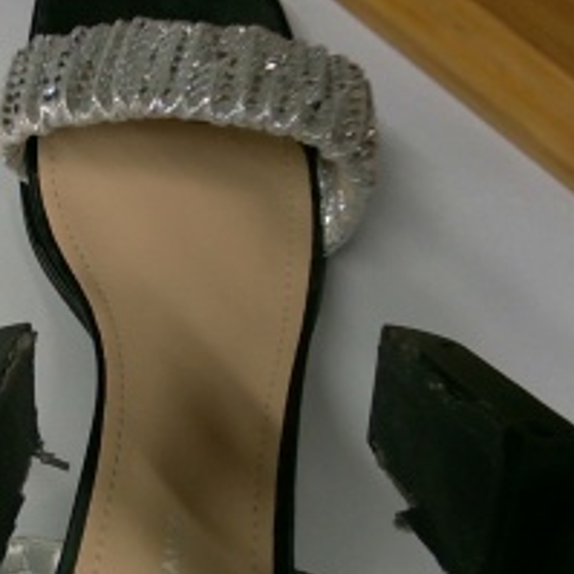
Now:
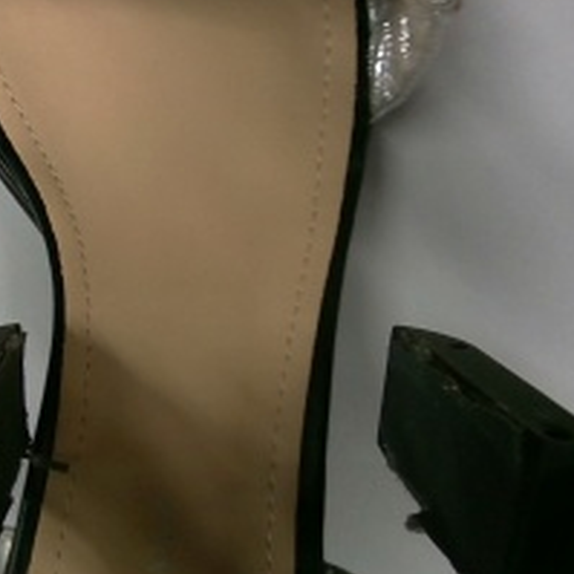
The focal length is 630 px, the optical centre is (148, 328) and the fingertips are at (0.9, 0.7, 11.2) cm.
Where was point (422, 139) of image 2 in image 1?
[365, 267]
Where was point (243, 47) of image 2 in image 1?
[233, 204]
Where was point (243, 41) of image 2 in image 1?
[233, 201]
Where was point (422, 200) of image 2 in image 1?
[369, 310]
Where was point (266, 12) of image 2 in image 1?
[249, 182]
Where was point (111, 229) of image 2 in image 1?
[135, 308]
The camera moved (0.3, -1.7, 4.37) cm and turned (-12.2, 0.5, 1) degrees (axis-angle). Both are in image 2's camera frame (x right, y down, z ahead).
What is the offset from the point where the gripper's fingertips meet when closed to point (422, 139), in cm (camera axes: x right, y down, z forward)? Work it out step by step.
Match in image 1: (365, 267)
Lens distortion: small
With the camera's turn undone = (365, 267) rotated by (12.2, -0.5, -1) degrees = (366, 123)
Parallax in x = 366 - 422 = -56 px
Pixels from centre = 366 - 148 = 218 px
Depth = (focal length * move right - pixels from centre * move ahead) / parallax = (630 * 0.3 - 218 * 4.37) / (-56) = (189 - 952.66) / (-56) = -763.66 / (-56) = 13.6 cm
Right of the camera = (x - centre x) * depth / focal length = (422 - 148) * 13.6 / 630 = 5.9 cm
Down from the camera = (y - centre y) * depth / focal length = (139 - 328) * 13.6 / 630 = -4.1 cm
From the fingertips = (right, down, depth) - fingertips = (5.9, -4.1, 13.6) - (0.9, 0.7, 11.2) = (5.0, -4.8, 2.4) cm
Between the fingers? no
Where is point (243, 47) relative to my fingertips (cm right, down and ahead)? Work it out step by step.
Match in image 1: (233, 204)
Lens distortion: small
With the camera's turn undone = (233, 204) rotated by (12.2, -0.5, -1) degrees = (229, 55)
Parallax in x = 229 - 243 = -14 px
Pixels from centre = 229 - 148 = 81 px
Depth = (focal length * move right - pixels from centre * move ahead) / parallax = (630 * 0.3 - 81 * 4.37) / (-14) = (189 - 353.97) / (-14) = -164.97 / (-14) = 11.8 cm
Right of the camera = (x - centre x) * depth / focal length = (243 - 148) * 11.8 / 630 = 1.8 cm
Down from the camera = (y - centre y) * depth / focal length = (47 - 328) * 11.8 / 630 = -5.3 cm
From the fingertips = (right, down, depth) - fingertips = (1.8, -5.3, 11.8) - (0.9, 0.7, 11.2) = (0.9, -6.0, 0.6) cm
Between the fingers? no
